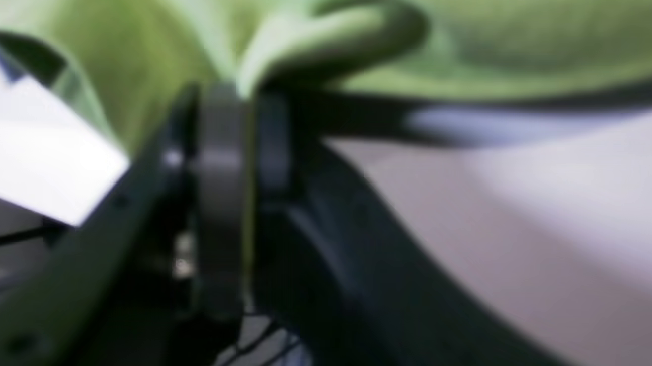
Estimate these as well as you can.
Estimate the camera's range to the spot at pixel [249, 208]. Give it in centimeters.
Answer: 8.9 centimeters
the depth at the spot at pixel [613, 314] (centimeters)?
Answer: 11.3 centimeters
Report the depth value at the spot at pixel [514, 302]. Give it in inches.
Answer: 4.6 inches
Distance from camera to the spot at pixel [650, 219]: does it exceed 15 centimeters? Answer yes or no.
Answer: No
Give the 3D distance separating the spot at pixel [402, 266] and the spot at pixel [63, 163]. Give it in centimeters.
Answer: 11.2 centimeters
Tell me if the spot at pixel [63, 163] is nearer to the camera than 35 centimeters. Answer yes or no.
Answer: Yes
